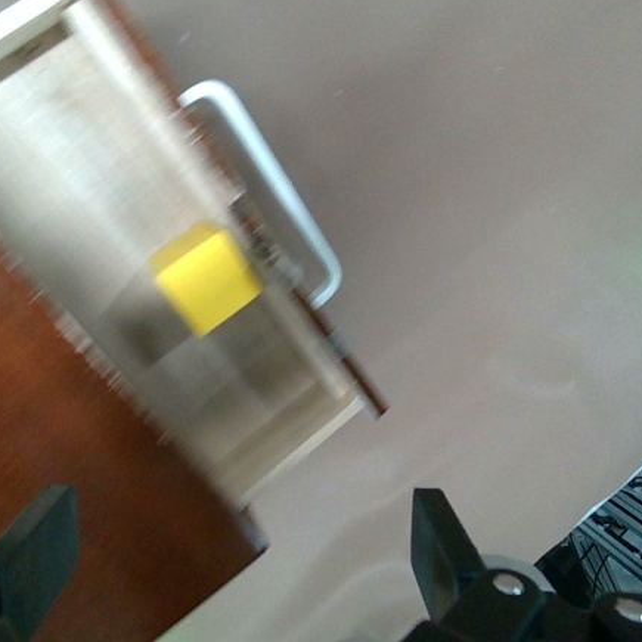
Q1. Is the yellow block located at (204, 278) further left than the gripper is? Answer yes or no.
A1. Yes.

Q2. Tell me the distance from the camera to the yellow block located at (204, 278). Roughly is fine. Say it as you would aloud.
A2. Fourteen inches.

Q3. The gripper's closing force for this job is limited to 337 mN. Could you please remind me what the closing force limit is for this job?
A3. The closing force limit for this job is 337 mN.

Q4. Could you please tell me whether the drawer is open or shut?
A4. The drawer is open.

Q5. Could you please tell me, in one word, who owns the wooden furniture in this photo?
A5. Unknown

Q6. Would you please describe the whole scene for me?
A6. A pale wooden drawer with a reddish-brown front and a silvery handle is pulled out from a reddish-brown piece of furniture, and a yellow block sits inside it. The floor beyond is a plain greyish beige, and dark gripper parts show along the bottom edge. The picture is somewhat blurry.

